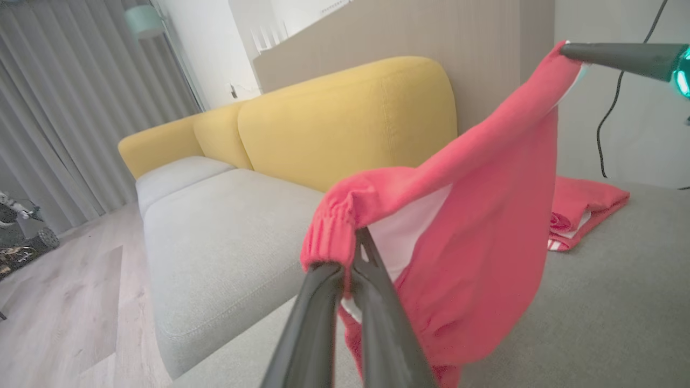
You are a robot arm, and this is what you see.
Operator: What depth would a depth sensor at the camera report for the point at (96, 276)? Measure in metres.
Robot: 1.51 m.
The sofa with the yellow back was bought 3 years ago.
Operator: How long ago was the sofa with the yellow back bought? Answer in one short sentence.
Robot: It was bought 3 years ago.
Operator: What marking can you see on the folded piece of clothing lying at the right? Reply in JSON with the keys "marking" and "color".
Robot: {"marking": "stripes", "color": "white"}
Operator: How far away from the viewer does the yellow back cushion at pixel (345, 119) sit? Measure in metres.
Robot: 0.70 m.
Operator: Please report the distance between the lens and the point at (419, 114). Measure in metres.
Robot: 0.64 m.
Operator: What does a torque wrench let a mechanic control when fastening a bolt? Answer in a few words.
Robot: How tightly it's turned
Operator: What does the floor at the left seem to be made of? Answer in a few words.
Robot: Light wood or wood-look planks
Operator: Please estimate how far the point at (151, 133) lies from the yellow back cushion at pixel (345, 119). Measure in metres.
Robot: 2.35 m.
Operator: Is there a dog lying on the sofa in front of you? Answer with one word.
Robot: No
